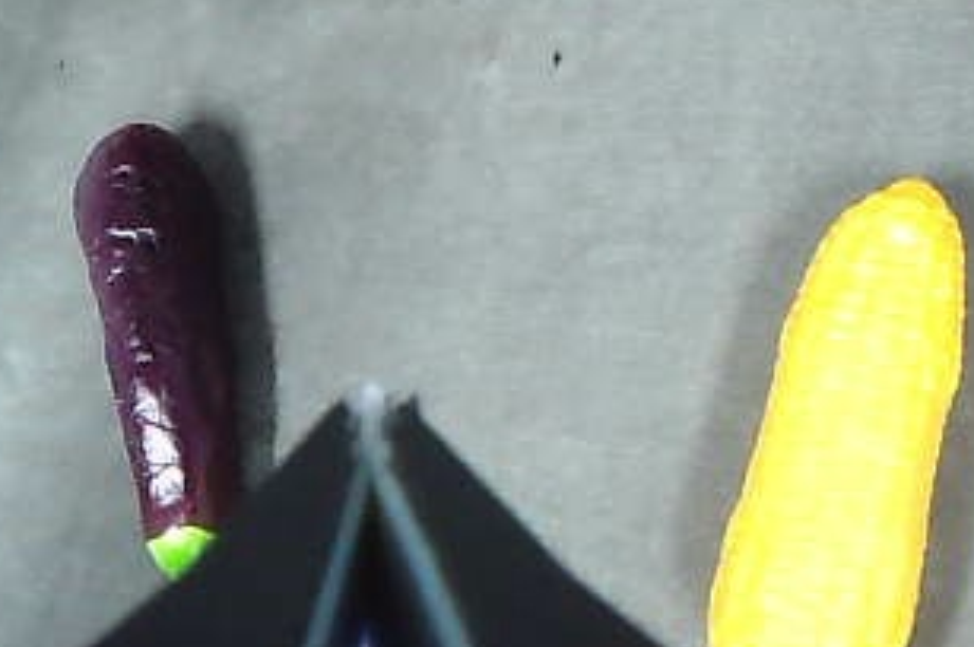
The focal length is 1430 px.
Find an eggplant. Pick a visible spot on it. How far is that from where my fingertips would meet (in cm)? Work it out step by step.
Where the fingertips would meet: pixel (383, 433), depth ≈ 13.4 cm
Eggplant: pixel (160, 321), depth ≈ 45.6 cm
Ahead = object depth - fingertip depth = 45.6 - 13.4 = 32.2 cm
Right of the fingertips ≈ -7.1 cm
Down from the fingertips ≈ 2.7 cm
Distance = √(ahead² + right² + down²) = √(32.2² + (-7.1)² + 2.7²) = 33.1 cm
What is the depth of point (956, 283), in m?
0.348
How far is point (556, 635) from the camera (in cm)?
8.8
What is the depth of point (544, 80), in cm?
45.2
